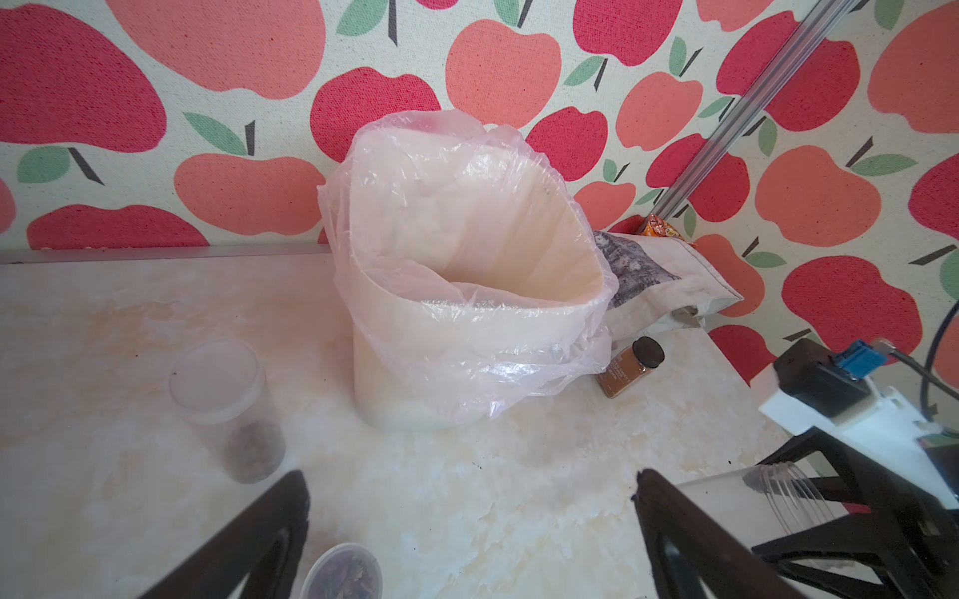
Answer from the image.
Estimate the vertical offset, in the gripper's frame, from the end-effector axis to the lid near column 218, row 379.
0.064 m down
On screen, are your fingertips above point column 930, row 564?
yes
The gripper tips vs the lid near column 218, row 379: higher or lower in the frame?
lower
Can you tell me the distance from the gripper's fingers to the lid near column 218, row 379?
roughly 0.218 m
